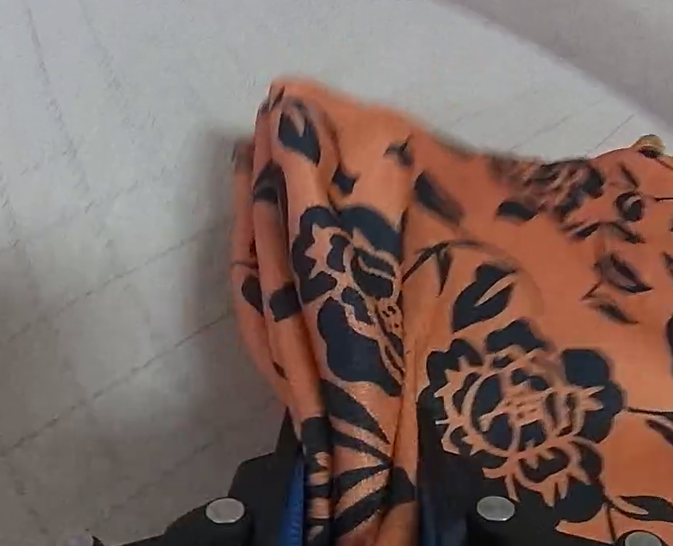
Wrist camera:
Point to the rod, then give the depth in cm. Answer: I don't see the rod anywhere in the frame.
